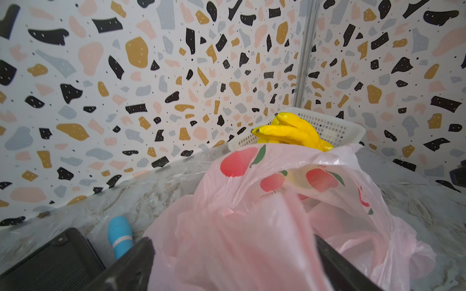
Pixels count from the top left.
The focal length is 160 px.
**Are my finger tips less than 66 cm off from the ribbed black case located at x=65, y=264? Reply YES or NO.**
YES

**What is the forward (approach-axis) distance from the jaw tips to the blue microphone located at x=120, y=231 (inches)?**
7.1 in

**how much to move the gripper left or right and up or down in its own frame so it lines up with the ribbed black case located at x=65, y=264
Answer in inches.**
Left 11.5 in and down 8.2 in

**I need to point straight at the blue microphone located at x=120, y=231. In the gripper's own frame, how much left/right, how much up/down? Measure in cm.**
Left 23.7 cm and down 21.7 cm

